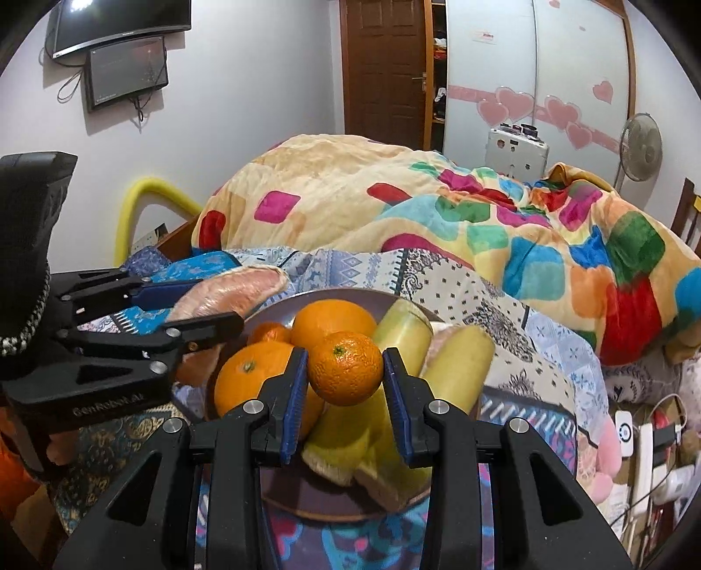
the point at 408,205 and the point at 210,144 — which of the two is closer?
the point at 408,205

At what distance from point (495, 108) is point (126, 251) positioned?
7.395 ft

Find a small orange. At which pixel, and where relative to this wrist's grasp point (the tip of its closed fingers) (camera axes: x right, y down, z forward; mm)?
[344, 368], offset (0, -6, -27)

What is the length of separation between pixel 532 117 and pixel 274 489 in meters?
2.062

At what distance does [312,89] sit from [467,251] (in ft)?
7.335

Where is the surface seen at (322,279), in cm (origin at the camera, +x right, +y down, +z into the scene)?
(-2.9, -1.6, 39.8)

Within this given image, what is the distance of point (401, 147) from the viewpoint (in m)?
0.823

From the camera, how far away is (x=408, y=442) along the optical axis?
6.4 centimetres

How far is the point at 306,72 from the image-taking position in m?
1.685

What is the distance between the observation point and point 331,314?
0.182m

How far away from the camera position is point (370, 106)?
211.9cm

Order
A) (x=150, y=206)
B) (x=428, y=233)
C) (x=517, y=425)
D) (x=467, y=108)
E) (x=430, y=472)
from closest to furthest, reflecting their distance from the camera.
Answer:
(x=517, y=425) → (x=430, y=472) → (x=428, y=233) → (x=150, y=206) → (x=467, y=108)

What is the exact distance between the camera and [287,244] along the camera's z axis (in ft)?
1.547

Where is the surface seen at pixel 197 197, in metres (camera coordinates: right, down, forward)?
(-0.787, -0.508, 1.257)

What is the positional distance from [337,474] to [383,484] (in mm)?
32

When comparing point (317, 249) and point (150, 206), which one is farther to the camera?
point (150, 206)

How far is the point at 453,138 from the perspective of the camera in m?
1.540

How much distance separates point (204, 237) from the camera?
0.625m
